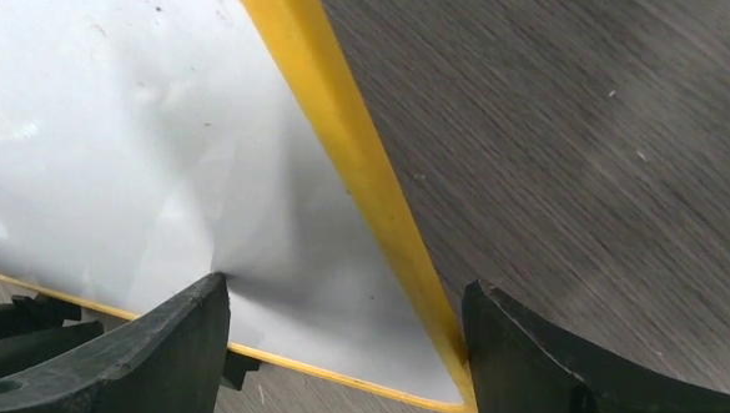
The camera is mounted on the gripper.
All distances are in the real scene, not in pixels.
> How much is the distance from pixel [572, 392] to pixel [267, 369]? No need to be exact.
20 centimeters
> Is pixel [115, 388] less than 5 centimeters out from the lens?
no
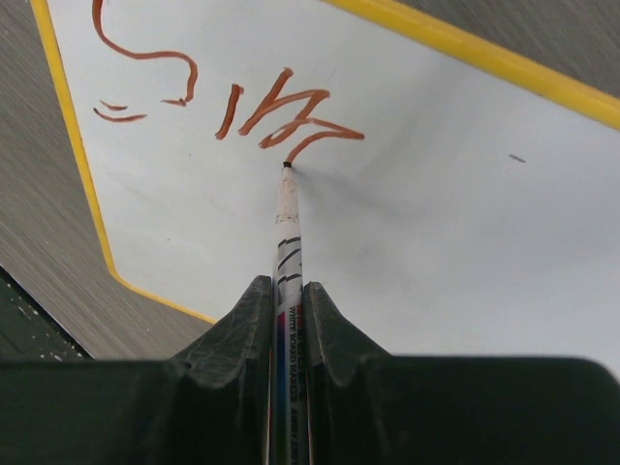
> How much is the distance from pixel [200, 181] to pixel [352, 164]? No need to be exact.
8 centimeters
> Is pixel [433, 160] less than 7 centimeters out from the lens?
no
